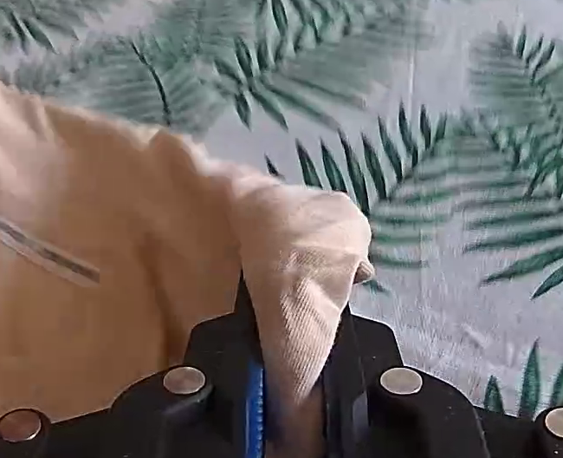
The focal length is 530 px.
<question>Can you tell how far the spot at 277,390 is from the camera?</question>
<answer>about 8.2 cm</answer>
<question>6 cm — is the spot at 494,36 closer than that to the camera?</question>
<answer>no</answer>
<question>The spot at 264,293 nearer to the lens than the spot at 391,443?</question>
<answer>no</answer>
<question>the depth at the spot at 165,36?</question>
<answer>about 17.3 cm</answer>
